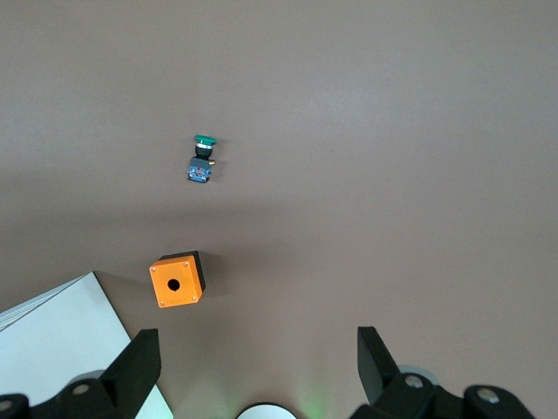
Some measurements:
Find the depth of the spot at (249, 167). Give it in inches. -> 24.1 inches.
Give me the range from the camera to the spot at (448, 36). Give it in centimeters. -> 56.2 centimeters.
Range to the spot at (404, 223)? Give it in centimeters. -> 62.5 centimeters.
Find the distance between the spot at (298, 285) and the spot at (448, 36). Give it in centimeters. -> 51.0 centimeters.
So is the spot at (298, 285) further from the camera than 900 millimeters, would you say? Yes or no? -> No.
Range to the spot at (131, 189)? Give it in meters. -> 0.623 meters.
